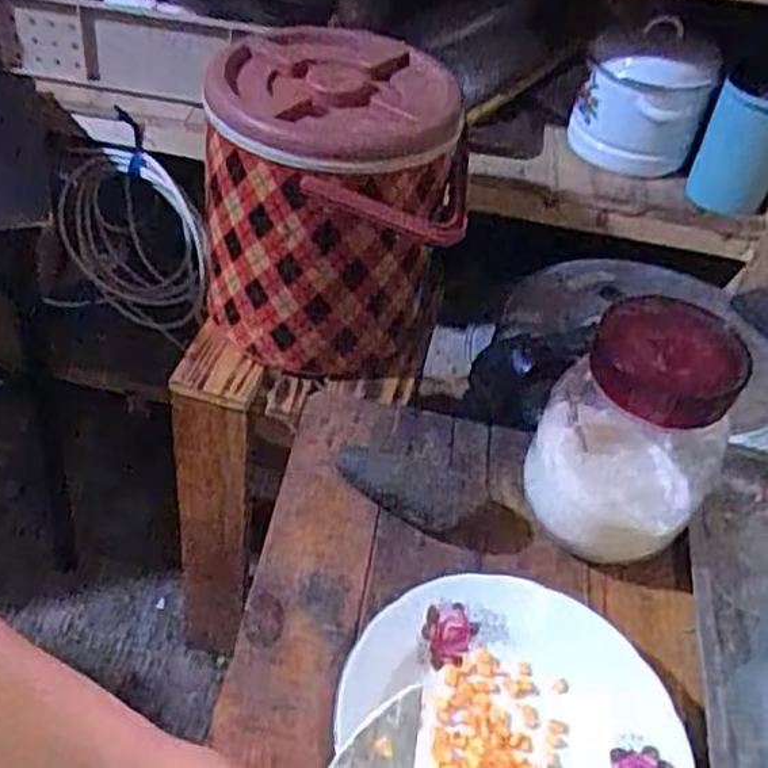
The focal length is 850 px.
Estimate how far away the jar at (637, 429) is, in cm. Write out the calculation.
Opposite edges: (699, 306), (574, 556)
True size ≈ 20.9 cm
Size in the image = √((699 − 574)² + (556 − 306)²) = 280 px
Depth = focal length × true size / size in the image = 850 × 20.9 / 280 = 63.4 cm
